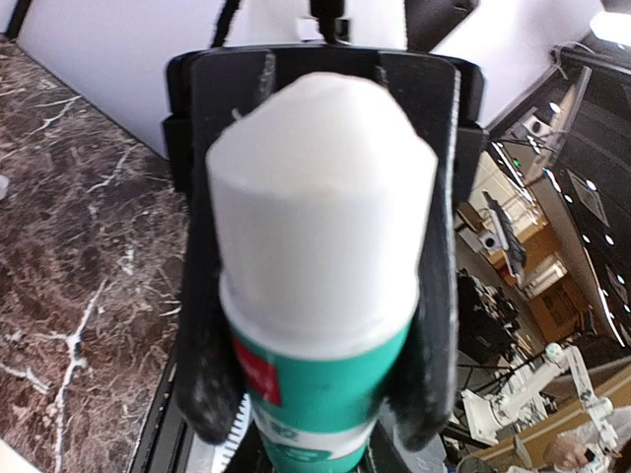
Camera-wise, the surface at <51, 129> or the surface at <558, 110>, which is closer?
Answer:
Checking the surface at <51, 129> against the surface at <558, 110>, the one with less depth is the surface at <51, 129>.
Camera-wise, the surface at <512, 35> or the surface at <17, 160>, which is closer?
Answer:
Checking the surface at <512, 35> against the surface at <17, 160>, the one with less depth is the surface at <17, 160>.
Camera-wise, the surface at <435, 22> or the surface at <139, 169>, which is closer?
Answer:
Checking the surface at <435, 22> against the surface at <139, 169>, the one with less depth is the surface at <435, 22>.
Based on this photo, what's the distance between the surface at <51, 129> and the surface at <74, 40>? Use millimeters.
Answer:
The estimated distance from the surface at <74, 40> to the surface at <51, 129> is 283 mm.
